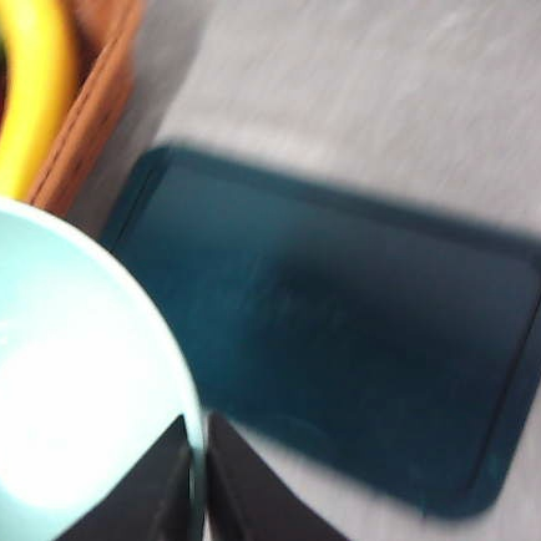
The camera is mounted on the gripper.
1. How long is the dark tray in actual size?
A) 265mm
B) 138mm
A
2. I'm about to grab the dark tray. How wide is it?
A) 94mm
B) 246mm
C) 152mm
C
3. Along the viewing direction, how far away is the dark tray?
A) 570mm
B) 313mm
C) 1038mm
B
